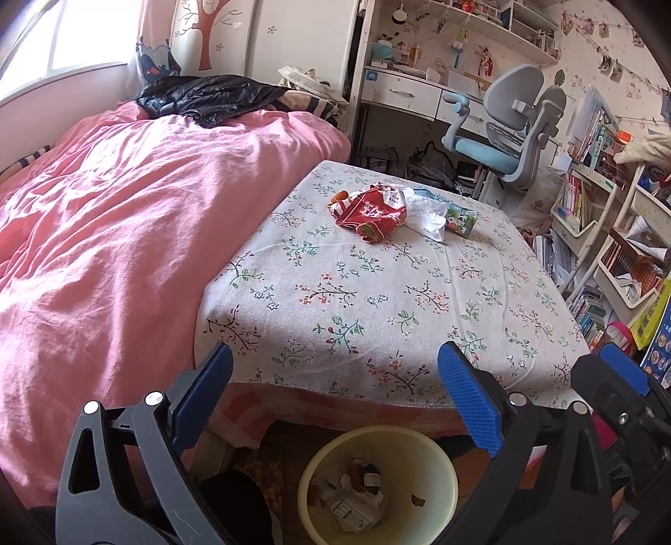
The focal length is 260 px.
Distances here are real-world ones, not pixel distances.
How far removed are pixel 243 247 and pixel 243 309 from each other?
98mm

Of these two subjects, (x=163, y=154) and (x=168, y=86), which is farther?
(x=168, y=86)

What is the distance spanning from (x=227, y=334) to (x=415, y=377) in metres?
0.178

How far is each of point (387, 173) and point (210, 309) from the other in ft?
5.168

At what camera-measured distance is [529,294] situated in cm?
30.7

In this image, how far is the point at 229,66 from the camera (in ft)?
3.404

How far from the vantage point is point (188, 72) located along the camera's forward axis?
3.410ft

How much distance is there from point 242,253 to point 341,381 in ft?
0.568

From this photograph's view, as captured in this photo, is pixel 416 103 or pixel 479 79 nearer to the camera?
pixel 416 103

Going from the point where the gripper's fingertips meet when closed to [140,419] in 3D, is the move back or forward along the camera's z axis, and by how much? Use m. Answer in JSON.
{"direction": "back", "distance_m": 0.080}

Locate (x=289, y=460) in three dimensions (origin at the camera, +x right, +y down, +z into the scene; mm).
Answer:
(-87, 374, 410)

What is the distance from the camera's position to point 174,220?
0.244 metres

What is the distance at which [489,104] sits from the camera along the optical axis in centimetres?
66.9

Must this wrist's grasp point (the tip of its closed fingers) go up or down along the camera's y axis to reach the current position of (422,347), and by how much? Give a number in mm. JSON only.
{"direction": "down", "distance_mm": 32}

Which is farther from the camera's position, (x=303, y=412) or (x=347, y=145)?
(x=347, y=145)

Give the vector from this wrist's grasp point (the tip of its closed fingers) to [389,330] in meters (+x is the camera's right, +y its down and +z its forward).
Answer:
(0.051, 0.017, 0.095)

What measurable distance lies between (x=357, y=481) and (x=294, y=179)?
61.2cm

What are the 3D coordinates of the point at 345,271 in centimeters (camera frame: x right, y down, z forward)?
(1.3, -0.1, 28.5)

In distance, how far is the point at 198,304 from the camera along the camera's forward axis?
225mm

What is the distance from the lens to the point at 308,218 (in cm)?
36.4

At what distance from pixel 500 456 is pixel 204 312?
238 millimetres

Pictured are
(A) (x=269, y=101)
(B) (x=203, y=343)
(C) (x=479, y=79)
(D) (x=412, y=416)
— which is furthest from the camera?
(C) (x=479, y=79)

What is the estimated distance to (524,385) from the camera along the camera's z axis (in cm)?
20.6

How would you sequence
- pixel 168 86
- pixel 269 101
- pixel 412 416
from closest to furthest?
pixel 412 416, pixel 269 101, pixel 168 86

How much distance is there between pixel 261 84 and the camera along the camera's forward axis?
0.797 metres

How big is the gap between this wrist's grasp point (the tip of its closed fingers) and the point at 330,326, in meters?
0.089

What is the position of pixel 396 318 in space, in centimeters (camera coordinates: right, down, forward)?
(5.9, 4.4, 23.9)
